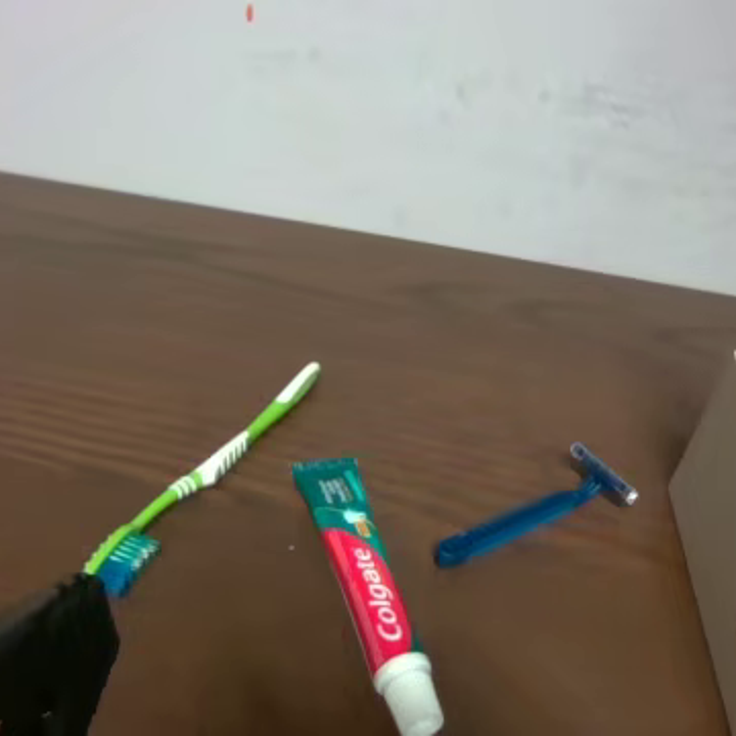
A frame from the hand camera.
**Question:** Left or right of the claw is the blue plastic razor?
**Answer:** Right

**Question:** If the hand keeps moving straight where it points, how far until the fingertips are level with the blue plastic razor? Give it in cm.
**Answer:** Around 17.9cm

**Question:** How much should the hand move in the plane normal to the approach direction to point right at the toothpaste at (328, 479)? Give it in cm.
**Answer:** 4.1cm left, 11.8cm down

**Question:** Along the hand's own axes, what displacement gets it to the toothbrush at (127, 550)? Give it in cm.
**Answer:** 11.9cm left, 11.8cm down, 14.4cm forward

